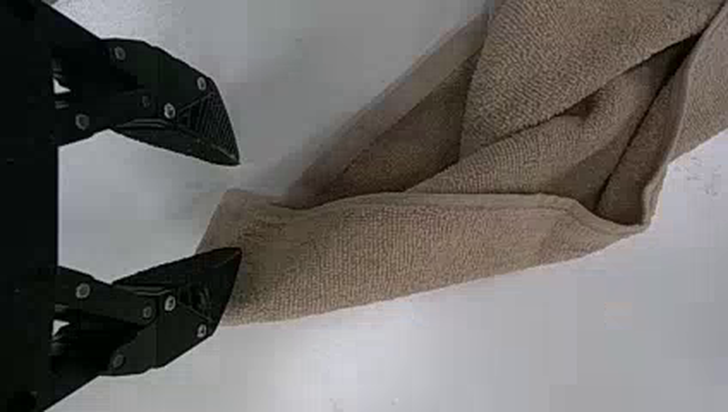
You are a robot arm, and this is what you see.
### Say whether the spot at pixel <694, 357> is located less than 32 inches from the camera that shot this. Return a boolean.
true

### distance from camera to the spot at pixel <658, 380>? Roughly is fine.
roughly 13 inches

